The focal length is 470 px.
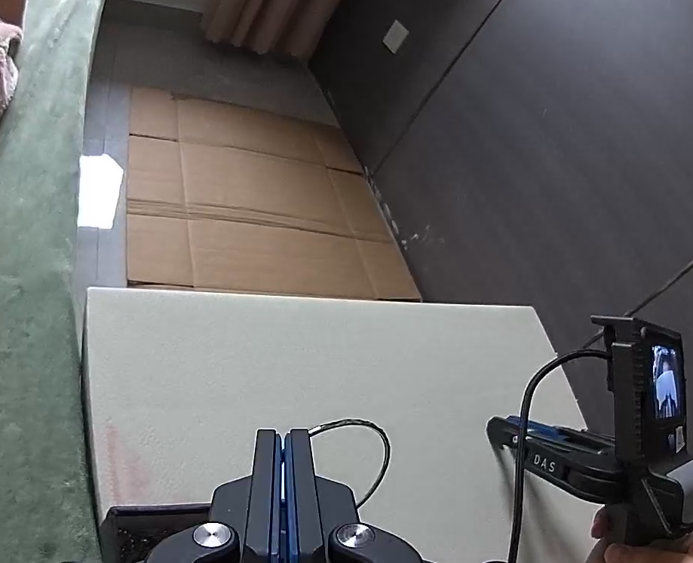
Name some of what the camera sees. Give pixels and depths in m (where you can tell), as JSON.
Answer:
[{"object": "black box", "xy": [154, 522], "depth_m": 0.143}, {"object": "thin black cord", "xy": [387, 450]}]

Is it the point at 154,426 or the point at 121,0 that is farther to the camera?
the point at 121,0

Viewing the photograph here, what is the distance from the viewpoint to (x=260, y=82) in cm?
143.2

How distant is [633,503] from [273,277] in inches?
32.32

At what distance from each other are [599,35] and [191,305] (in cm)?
92.1

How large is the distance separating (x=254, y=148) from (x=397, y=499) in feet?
3.53

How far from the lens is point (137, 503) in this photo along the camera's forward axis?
0.19 metres

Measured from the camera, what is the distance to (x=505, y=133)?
37.32 inches

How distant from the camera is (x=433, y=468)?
0.977ft

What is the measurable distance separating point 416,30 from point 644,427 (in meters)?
1.26

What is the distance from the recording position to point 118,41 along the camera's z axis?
1.22m

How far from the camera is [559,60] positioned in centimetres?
82.1

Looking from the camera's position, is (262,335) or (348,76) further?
(348,76)

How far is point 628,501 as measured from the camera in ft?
0.66

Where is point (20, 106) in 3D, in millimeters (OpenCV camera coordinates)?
(-264, -155, 298)

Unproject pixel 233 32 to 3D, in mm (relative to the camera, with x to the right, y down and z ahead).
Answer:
(-351, -852, 1382)

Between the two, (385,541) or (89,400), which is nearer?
(385,541)

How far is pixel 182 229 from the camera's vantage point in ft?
2.96
